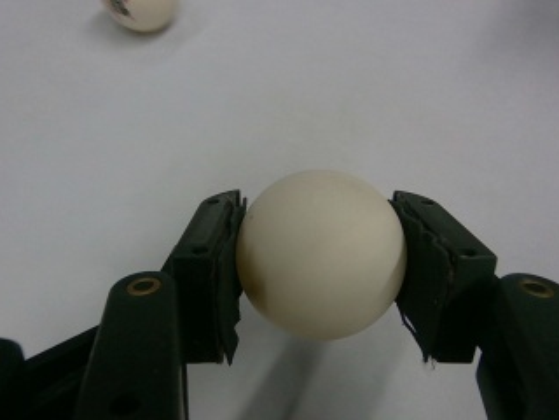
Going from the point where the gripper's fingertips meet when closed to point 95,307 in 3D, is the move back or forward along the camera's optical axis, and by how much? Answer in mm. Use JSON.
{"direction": "forward", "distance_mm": 22}

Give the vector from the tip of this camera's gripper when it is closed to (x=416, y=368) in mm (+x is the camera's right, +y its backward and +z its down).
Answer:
(37, -16, 47)

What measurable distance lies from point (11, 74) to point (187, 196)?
0.120m

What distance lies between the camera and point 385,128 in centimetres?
18.2

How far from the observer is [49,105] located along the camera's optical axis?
7.15 inches

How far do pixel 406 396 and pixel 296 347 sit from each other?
40mm

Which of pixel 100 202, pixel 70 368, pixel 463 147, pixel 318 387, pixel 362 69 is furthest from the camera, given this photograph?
pixel 362 69

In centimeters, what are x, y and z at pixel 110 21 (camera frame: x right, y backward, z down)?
(-9.5, -21.4, -10.6)

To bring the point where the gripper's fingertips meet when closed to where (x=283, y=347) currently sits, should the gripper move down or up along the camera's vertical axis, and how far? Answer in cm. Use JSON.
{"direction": "down", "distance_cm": 4.0}

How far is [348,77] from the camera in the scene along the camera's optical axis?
199mm

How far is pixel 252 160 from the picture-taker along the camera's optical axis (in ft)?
0.559

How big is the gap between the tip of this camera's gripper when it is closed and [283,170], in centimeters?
6.1

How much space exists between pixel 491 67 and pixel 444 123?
0.182 ft

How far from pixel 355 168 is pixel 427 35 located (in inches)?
4.30

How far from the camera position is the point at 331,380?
0.415 feet

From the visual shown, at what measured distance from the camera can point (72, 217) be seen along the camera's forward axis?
0.501 feet

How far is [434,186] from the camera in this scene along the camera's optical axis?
167 millimetres

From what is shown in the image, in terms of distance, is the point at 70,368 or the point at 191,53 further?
the point at 191,53

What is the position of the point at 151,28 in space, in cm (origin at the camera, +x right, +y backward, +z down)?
(-6.7, -19.9, -9.5)

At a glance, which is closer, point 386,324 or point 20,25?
point 386,324

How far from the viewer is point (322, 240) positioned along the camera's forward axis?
0.066 meters

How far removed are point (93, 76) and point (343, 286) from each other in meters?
0.184

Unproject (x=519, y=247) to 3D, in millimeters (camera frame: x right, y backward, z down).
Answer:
(98, -153, 15)

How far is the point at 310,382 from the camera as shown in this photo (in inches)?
4.97

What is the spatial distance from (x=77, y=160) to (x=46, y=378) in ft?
0.413

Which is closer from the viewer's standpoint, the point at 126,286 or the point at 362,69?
the point at 126,286

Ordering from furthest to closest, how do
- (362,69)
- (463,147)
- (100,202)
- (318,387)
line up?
(362,69) > (463,147) > (100,202) > (318,387)
